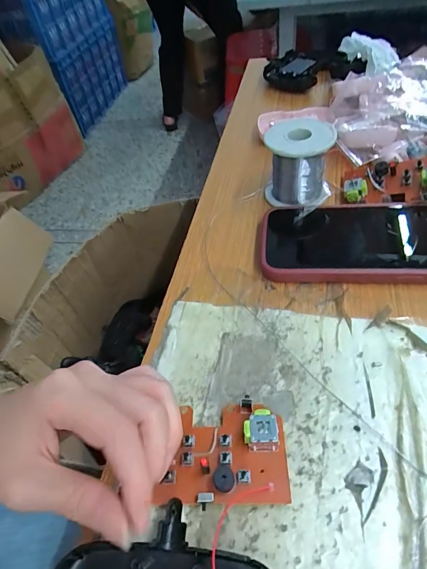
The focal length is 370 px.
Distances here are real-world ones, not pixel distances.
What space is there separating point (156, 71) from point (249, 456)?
2579 millimetres

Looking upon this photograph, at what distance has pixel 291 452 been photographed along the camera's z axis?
216 mm

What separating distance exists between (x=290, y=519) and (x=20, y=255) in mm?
1121

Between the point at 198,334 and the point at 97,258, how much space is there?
61.4cm

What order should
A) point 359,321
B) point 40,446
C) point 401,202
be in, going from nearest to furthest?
point 40,446 → point 359,321 → point 401,202

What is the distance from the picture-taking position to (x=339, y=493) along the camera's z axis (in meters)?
0.20

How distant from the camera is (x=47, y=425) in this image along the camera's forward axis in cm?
16.9

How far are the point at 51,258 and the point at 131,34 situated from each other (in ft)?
5.81

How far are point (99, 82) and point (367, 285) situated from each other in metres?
2.30

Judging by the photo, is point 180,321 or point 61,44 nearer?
point 180,321

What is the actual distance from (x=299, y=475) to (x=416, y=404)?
84 mm

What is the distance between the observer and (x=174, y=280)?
320 millimetres

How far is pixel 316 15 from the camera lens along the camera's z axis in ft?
3.00

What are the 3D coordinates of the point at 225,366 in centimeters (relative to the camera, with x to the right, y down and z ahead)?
(0.8, 5.8, 25.7)

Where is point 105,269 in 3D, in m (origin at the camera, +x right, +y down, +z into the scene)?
(-0.252, -0.035, 0.852)

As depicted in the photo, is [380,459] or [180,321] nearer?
[380,459]

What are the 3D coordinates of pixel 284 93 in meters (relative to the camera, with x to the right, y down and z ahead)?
(0.103, -0.278, 0.532)

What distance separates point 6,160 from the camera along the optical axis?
148.6 cm

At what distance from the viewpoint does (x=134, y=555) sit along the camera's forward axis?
183mm

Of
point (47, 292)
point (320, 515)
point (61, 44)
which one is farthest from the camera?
point (61, 44)

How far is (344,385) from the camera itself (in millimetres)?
237

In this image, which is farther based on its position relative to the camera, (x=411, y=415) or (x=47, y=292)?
(x=47, y=292)

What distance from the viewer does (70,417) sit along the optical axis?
0.17 m
